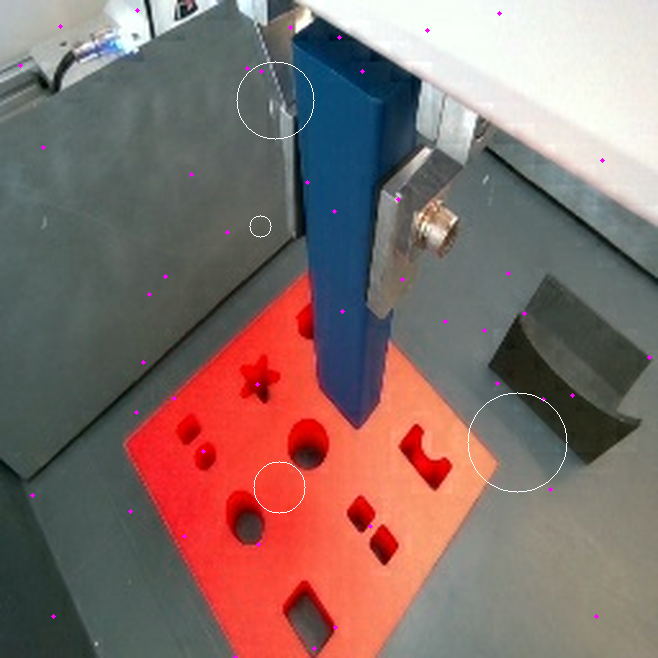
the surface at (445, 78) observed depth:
8 cm
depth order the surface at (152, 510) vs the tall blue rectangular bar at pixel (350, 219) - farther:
The surface at (152, 510)
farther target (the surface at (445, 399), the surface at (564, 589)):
The surface at (445, 399)
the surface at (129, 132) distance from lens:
39 cm
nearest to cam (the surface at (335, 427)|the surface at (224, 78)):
The surface at (335, 427)
